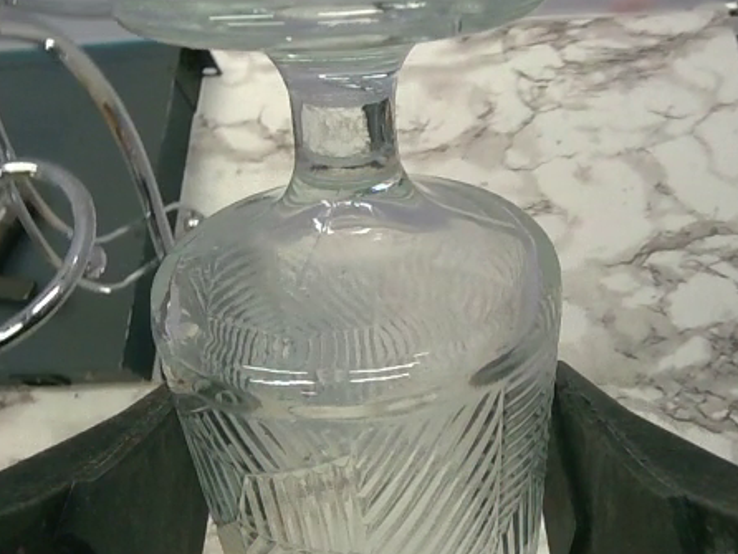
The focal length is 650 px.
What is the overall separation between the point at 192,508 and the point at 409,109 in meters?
0.465

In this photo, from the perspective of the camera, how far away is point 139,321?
0.460 meters

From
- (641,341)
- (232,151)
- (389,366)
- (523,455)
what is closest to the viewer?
(389,366)

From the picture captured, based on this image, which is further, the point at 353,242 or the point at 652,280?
the point at 652,280

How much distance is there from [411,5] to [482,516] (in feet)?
0.244

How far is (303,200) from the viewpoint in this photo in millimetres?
97

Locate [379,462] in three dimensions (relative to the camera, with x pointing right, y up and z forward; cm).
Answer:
(0.2, -2.5, 8.8)

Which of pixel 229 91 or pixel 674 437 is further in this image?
pixel 229 91

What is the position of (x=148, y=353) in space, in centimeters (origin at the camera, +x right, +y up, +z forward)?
(-15.6, -5.4, 47.0)

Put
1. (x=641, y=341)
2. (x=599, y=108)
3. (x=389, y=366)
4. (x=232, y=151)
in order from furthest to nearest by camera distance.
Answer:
1. (x=232, y=151)
2. (x=599, y=108)
3. (x=641, y=341)
4. (x=389, y=366)

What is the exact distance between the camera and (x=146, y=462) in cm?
10.4

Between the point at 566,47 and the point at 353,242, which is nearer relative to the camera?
the point at 353,242

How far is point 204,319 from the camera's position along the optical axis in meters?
0.091

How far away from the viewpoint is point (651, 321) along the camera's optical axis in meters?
0.440

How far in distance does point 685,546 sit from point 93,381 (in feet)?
1.529

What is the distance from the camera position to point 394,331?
0.274 ft

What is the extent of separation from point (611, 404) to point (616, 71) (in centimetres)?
49.4

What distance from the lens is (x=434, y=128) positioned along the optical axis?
53.5 cm

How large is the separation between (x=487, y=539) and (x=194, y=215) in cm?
46.6

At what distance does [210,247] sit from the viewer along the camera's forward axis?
10.1 centimetres

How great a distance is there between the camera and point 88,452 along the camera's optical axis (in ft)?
0.316

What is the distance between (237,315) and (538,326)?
4.4cm

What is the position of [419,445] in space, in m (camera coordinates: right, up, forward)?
(0.007, -0.023, 0.088)
